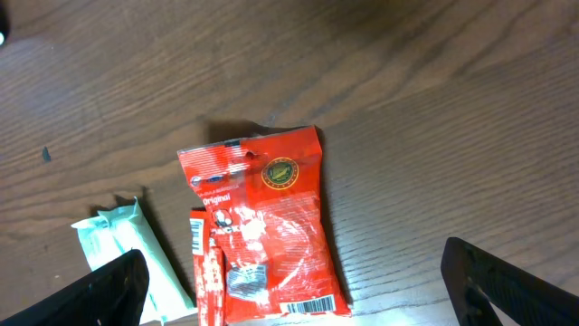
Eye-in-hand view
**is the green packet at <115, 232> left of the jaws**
Yes

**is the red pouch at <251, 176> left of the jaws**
Yes

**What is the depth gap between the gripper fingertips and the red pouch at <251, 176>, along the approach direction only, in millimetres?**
Around 134 mm

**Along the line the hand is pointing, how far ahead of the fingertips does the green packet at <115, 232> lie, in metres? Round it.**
Around 0.15 m

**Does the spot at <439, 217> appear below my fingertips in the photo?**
No

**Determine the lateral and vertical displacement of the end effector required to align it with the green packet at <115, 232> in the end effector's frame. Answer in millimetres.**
162 mm left and 103 mm down

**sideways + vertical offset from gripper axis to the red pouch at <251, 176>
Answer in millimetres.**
28 mm left and 35 mm down

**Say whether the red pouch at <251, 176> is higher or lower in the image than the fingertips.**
Higher

